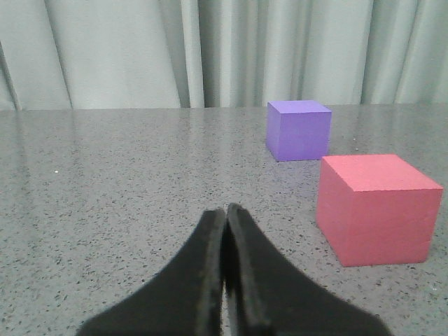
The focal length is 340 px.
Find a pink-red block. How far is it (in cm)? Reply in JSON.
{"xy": [379, 204], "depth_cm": 22.2}
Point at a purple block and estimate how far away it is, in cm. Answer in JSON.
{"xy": [297, 127], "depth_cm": 39.6}
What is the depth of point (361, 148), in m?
0.453
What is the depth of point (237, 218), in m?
0.111
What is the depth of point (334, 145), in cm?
46.1
